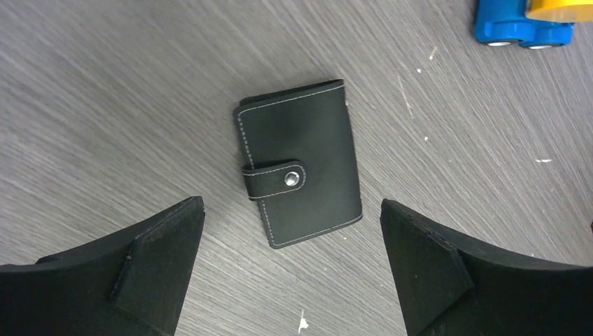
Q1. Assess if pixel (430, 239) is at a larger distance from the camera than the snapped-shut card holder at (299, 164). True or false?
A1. false

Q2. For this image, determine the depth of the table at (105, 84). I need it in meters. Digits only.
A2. 0.169

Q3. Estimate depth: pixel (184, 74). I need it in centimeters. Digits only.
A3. 18.1

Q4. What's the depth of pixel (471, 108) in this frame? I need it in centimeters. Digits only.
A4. 26.3

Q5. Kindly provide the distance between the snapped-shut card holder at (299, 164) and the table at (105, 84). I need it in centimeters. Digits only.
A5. 12.2

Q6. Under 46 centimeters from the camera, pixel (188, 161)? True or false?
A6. true

